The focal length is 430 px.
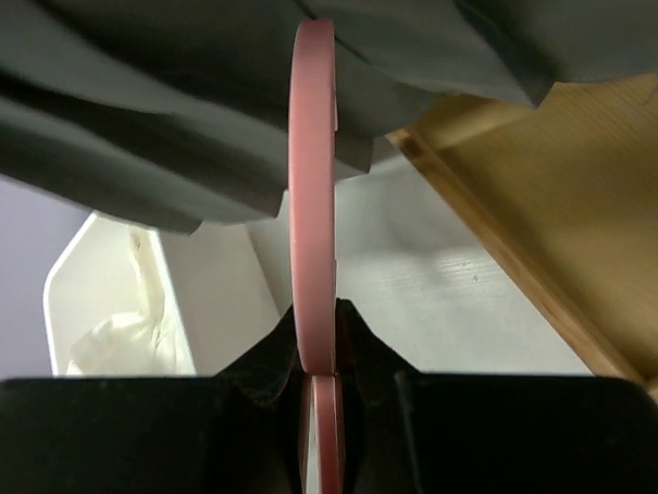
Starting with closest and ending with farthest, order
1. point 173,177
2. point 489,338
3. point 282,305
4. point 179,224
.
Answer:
point 173,177 → point 179,224 → point 489,338 → point 282,305

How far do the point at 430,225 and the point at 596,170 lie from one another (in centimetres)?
14.3

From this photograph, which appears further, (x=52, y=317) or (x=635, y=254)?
(x=52, y=317)

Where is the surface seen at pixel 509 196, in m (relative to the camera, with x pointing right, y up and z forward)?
(0.151, 0.042, 0.356)

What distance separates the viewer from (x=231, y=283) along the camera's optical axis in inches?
17.81

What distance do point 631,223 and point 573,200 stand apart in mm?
41

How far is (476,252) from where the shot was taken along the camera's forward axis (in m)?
0.381

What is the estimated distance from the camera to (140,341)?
18.73 inches

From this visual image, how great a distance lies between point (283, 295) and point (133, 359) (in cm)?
18.1

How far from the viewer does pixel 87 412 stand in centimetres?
3.2

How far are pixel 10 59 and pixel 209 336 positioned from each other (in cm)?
28.5

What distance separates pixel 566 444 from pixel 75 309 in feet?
2.137

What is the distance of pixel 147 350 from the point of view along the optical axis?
475mm

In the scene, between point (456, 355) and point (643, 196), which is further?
point (456, 355)

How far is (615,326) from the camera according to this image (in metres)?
0.309

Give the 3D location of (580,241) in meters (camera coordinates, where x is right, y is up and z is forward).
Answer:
(0.191, 0.005, 0.325)

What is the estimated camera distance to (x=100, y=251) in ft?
1.771

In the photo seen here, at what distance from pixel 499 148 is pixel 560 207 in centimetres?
7.1

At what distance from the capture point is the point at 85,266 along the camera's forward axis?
1.817ft

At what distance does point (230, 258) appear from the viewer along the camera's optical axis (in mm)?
474

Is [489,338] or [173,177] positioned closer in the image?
[173,177]

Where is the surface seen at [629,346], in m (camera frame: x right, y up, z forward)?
(0.213, -0.071, 0.303)

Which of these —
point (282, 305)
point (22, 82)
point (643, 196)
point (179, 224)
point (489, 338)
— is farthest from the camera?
point (282, 305)
